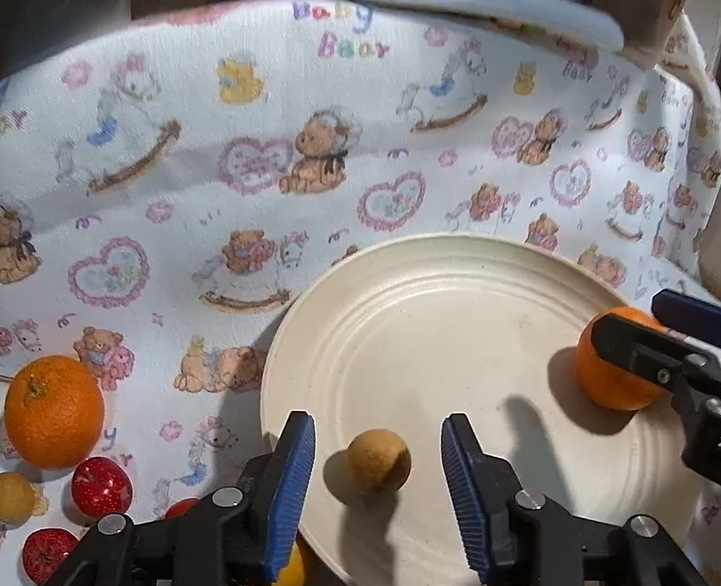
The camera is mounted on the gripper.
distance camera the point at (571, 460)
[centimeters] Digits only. 14.3
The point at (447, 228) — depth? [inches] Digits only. 8.5
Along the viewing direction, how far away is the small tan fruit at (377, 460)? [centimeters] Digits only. 12.4
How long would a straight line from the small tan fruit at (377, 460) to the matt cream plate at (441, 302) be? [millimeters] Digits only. 98
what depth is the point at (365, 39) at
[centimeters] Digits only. 12.7
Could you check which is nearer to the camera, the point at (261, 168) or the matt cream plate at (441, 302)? point at (261, 168)
